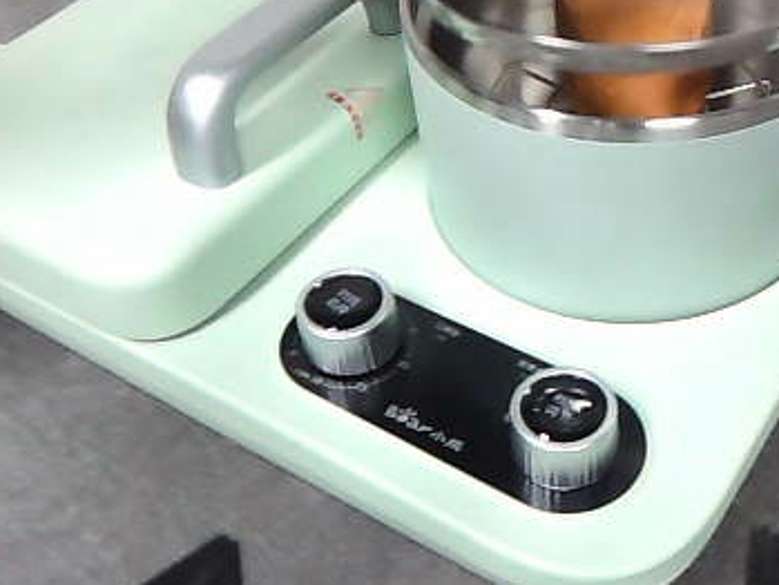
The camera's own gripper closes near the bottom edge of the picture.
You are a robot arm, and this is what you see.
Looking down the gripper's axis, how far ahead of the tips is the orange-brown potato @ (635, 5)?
About 24.6 cm along the axis.

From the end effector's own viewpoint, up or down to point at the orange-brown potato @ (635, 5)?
It's up.

